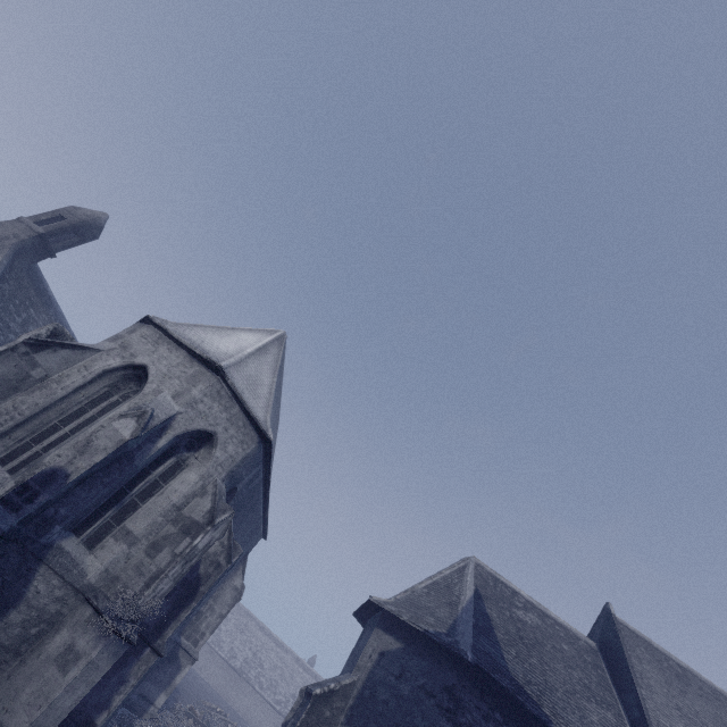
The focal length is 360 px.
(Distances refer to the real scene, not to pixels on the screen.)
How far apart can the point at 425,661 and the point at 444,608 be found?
78.7 inches

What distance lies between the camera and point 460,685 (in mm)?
10898

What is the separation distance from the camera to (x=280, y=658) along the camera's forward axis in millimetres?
53625

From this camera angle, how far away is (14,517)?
6.45 m

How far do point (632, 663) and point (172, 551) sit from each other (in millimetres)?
16903

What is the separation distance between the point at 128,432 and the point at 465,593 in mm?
13285

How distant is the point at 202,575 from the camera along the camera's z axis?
11.0 metres

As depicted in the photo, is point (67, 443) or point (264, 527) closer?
point (67, 443)

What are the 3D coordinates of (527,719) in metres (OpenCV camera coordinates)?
(4.83, 10.49, 10.70)

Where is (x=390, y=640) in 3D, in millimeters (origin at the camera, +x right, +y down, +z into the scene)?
(928, 9619, 12641)

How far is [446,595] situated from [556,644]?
4.59m

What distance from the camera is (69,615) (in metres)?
7.65

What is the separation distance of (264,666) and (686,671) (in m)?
54.0

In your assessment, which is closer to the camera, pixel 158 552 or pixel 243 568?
pixel 158 552

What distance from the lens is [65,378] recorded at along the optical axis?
9102 millimetres

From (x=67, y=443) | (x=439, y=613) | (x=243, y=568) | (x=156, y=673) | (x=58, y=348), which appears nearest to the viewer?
(x=67, y=443)

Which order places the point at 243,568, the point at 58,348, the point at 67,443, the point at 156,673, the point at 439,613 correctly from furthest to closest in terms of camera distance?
the point at 243,568
the point at 156,673
the point at 439,613
the point at 58,348
the point at 67,443

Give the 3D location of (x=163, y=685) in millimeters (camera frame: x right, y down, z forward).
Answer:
(-8049, 12929, 14594)

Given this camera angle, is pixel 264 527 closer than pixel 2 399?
No

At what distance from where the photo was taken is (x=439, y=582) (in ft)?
49.0

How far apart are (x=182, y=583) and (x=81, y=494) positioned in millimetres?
4696

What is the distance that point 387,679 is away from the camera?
38.3ft

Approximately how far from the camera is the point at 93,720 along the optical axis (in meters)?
8.62
